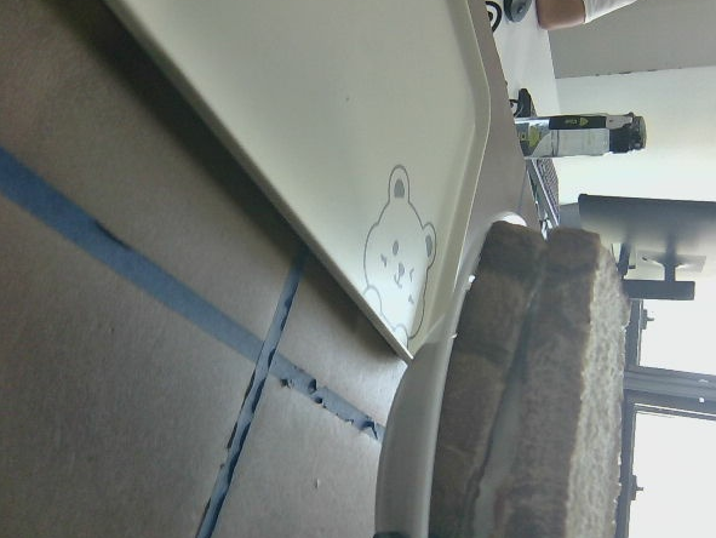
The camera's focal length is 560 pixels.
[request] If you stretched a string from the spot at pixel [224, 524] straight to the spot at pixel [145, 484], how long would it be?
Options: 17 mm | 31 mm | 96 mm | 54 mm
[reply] 54 mm
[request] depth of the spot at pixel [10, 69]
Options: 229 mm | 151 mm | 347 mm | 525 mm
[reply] 151 mm
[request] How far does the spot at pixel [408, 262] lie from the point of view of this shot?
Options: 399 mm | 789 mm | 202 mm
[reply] 399 mm
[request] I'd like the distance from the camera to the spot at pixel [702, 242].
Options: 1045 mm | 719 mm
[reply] 1045 mm
